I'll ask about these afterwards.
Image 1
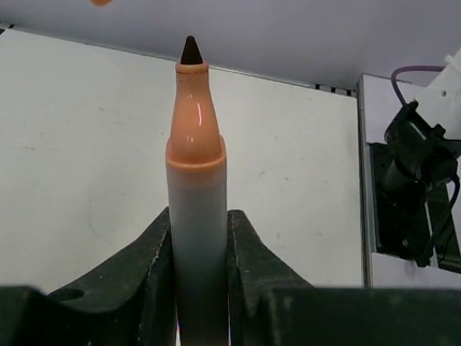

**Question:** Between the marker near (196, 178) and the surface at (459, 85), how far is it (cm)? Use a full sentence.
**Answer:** The vector from the surface at (459, 85) to the marker near (196, 178) has a length of 43.1 cm.

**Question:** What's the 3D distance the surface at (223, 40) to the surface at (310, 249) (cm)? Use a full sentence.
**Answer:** The estimated distance from the surface at (310, 249) to the surface at (223, 40) is 43.9 cm.

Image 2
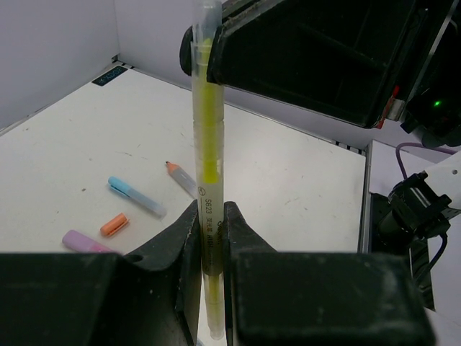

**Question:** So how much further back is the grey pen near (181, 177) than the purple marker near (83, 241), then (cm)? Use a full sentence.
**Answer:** Seen from the camera, the grey pen near (181, 177) lies further off than the purple marker near (83, 241) by about 12.0 cm.

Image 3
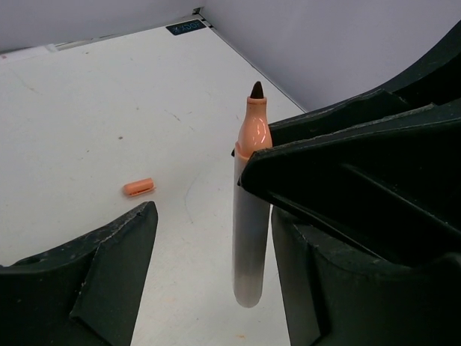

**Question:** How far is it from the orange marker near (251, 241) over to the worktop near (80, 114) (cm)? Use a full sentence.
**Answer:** The segment joining the orange marker near (251, 241) and the worktop near (80, 114) has a length of 44.3 cm.

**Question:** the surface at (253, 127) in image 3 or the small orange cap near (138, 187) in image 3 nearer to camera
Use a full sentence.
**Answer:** Depth-wise, of the surface at (253, 127) in image 3 and the small orange cap near (138, 187) in image 3, the nearer is the surface at (253, 127) in image 3.

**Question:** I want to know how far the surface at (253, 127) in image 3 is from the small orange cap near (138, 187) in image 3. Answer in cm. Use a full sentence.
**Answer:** The distance of the surface at (253, 127) in image 3 from the small orange cap near (138, 187) in image 3 is about 34.0 cm.

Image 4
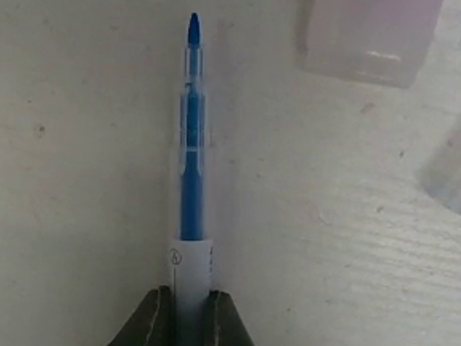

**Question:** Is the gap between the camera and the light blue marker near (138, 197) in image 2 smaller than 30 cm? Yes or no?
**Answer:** No.

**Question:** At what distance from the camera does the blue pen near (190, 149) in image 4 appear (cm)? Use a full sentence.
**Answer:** Looking through the camera, the blue pen near (190, 149) in image 4 is about 13.6 cm away.

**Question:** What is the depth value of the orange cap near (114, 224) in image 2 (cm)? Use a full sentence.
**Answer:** Relative to the camera, the orange cap near (114, 224) in image 2 sits at a depth of 43.9 cm.

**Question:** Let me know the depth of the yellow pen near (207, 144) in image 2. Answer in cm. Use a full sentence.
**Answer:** The z-distance from the camera to the yellow pen near (207, 144) in image 2 is 9.3 cm.

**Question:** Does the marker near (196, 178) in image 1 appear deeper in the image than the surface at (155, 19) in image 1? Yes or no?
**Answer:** No.

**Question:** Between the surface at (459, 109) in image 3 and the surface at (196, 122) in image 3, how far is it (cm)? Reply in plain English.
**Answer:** Straight-line distance, the surface at (196, 122) in image 3 to the surface at (459, 109) in image 3: 47.6 cm.

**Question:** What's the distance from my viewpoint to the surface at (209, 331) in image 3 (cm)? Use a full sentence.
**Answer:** Relative to the camera, the surface at (209, 331) in image 3 sits at a depth of 36.5 cm.

